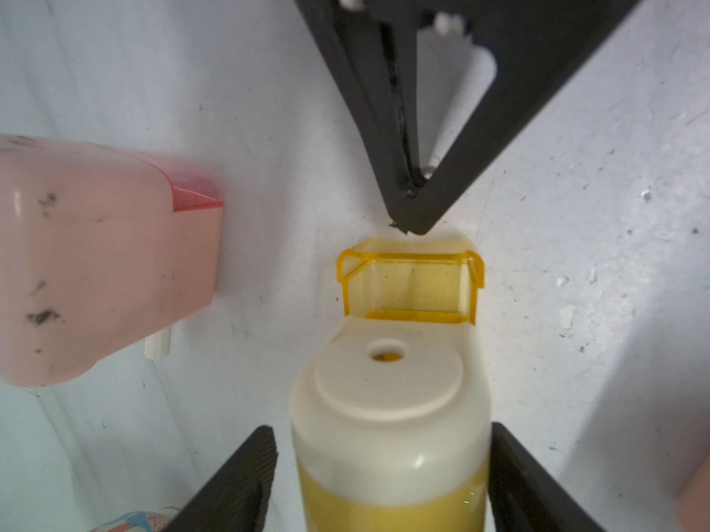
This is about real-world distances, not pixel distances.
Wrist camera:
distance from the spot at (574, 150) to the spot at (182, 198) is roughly 15 centimeters
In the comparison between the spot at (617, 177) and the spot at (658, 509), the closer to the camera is the spot at (617, 177).
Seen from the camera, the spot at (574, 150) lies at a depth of 10 centimeters.
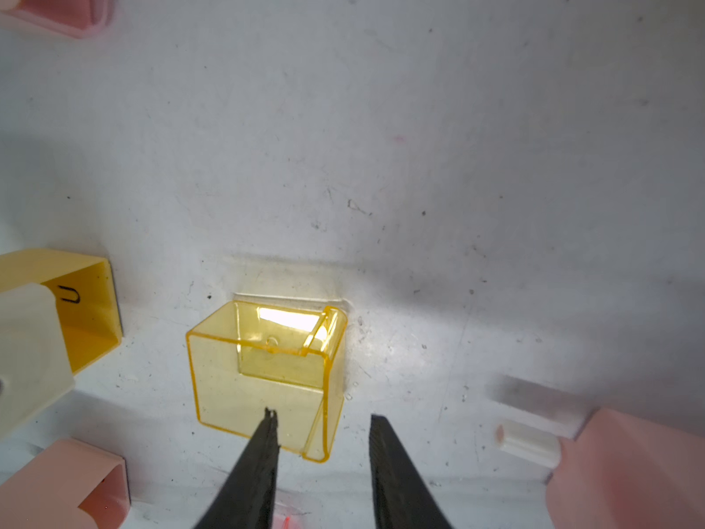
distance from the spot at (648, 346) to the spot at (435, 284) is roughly 8 centimeters
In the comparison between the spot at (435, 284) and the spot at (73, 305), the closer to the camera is the spot at (435, 284).
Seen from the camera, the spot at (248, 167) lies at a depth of 12 centimeters.
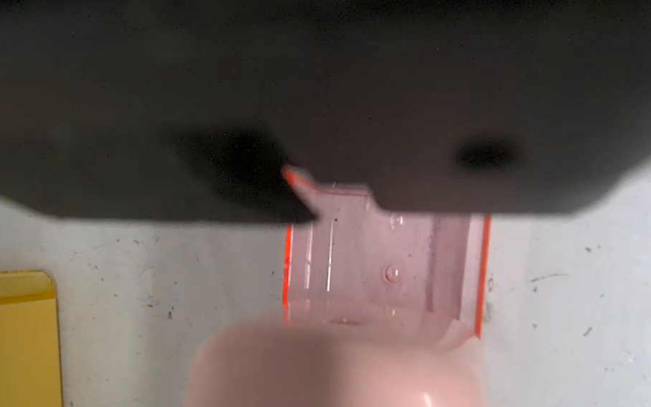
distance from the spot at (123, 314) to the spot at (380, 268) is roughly 9 centimeters
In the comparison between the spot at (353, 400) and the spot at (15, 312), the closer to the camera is the spot at (353, 400).
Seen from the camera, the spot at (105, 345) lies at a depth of 17 centimeters.
